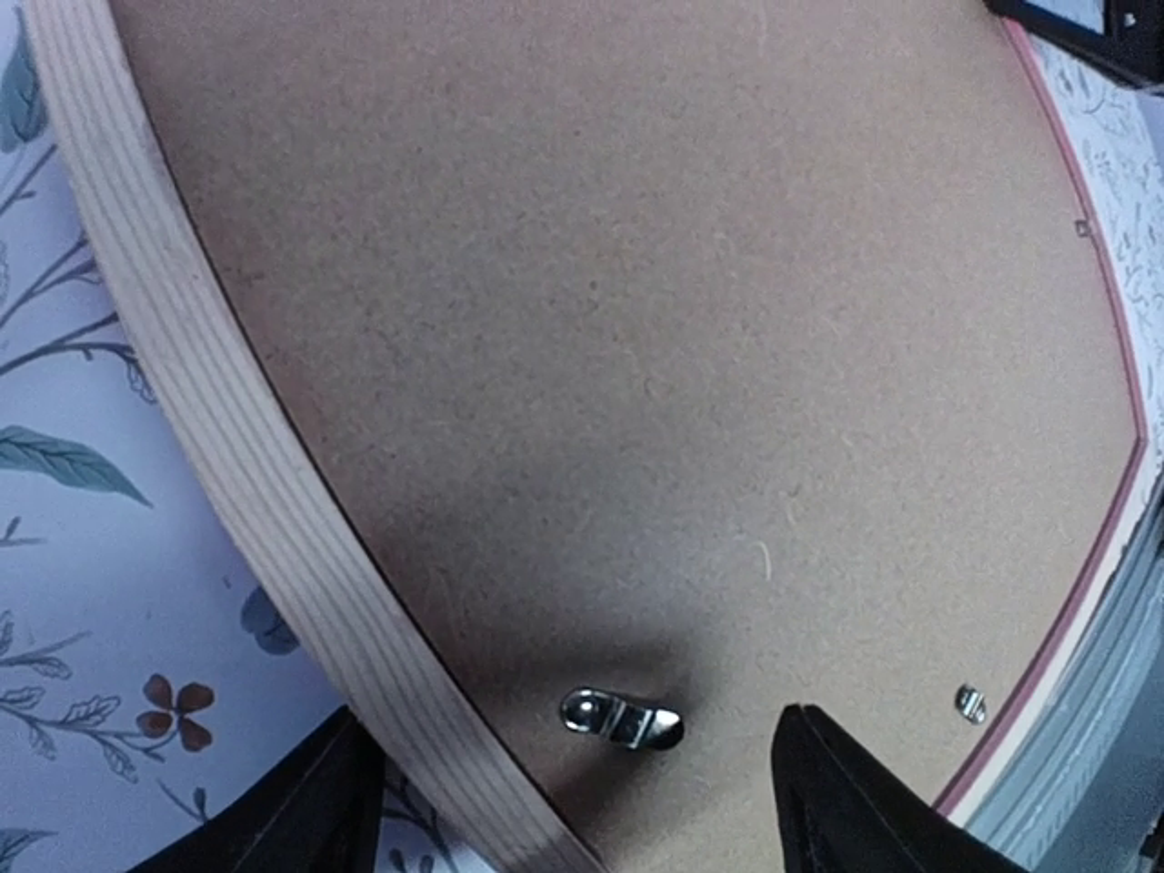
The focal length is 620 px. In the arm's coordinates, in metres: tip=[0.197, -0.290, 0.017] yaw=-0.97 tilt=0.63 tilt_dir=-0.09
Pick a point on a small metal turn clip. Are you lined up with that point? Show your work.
Small metal turn clip: at (637, 726)
Spot straight below the gripper: (561, 725)
Gap right in the image ≈ 0.014 m
Gap up in the image ≈ -0.002 m
Image right, in the arm's axes = (cos(yaw), sin(yaw)) = (cos(-0.97), sin(-0.97)) = (0.565, -0.825)
Image up, in the arm's axes = (-sin(yaw), cos(yaw)) = (0.825, 0.565)
Move = gap right × image right + gap up × image up = 0.014 × (0.565, -0.825) + (-0.002) × (0.825, 0.565) = (0.006, -0.013) m
Target = tip + move = (0.197, -0.290) + (0.006, -0.013) = (0.203, -0.303) m
Length of the move = √(0.006² + (-0.013)²) = 0.014 m
Lined up (within 0.02 m)? 0.014 < 0.02, so yes
